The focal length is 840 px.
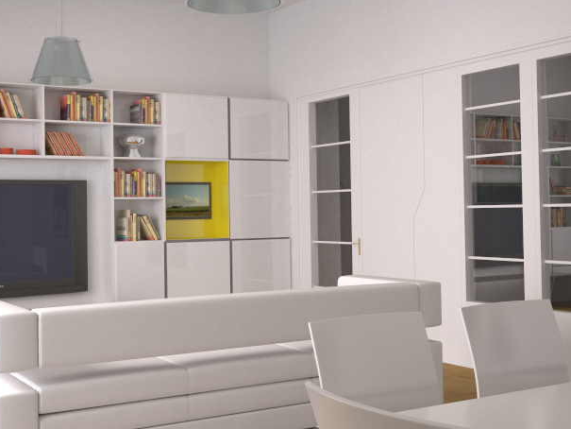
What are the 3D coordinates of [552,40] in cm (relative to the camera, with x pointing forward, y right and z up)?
(608, 191, 125)

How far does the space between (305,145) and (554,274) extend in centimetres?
330

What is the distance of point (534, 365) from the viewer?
10.5ft

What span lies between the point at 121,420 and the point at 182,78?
539 centimetres

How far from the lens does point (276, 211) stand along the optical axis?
8921mm

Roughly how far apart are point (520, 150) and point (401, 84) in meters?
1.45

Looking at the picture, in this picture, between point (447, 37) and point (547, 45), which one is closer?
point (547, 45)

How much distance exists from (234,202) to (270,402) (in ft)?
14.5

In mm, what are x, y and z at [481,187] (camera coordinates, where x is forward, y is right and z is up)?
(6783, 1567, 217)

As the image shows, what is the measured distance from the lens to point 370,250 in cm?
791

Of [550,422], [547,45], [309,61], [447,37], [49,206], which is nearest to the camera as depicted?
[550,422]

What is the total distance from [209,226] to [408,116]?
8.33 feet

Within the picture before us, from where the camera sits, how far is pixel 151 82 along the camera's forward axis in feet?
28.1

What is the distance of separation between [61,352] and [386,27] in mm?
4926

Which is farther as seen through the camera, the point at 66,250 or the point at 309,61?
the point at 309,61

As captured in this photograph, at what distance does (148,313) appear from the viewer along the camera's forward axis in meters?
4.00

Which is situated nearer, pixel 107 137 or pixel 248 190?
pixel 107 137

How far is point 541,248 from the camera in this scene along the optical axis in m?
6.26

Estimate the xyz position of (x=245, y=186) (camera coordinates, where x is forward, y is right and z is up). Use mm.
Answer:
(8719, -416, 291)

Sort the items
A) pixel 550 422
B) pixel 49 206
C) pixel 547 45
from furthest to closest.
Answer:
pixel 49 206
pixel 547 45
pixel 550 422

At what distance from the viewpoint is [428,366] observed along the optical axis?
290 centimetres

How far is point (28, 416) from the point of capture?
369cm

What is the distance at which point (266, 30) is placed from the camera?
9328 millimetres
